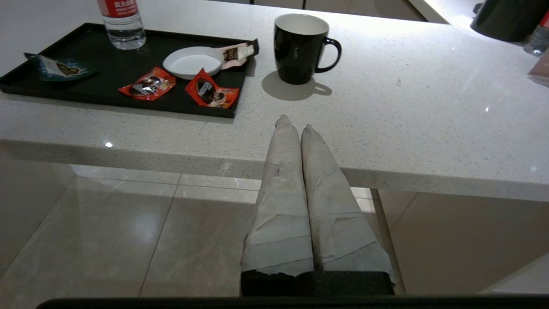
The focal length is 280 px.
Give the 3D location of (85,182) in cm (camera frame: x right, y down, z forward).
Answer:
(-87.4, 12.5, 126.0)

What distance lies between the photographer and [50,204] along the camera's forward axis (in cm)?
118.2

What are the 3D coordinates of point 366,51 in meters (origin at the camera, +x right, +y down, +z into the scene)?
(0.182, -0.211, 0.561)

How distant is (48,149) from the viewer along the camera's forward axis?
12.97 inches

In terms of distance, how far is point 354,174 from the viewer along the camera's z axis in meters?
0.362

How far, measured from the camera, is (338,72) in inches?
19.45

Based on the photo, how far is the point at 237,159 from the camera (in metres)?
0.339

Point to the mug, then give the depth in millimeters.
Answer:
(300, 47), 405 millimeters

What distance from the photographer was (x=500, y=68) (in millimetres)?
564

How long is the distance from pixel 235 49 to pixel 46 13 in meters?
0.382

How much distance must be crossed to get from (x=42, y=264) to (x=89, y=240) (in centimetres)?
16.2

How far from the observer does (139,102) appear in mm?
370

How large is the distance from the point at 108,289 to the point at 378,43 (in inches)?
46.11

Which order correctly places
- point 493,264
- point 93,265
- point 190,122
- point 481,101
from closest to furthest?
point 190,122, point 481,101, point 493,264, point 93,265

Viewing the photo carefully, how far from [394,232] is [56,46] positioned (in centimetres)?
116.3

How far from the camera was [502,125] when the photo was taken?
1.428 feet

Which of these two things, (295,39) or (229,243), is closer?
(295,39)

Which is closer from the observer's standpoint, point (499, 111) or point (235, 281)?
point (499, 111)
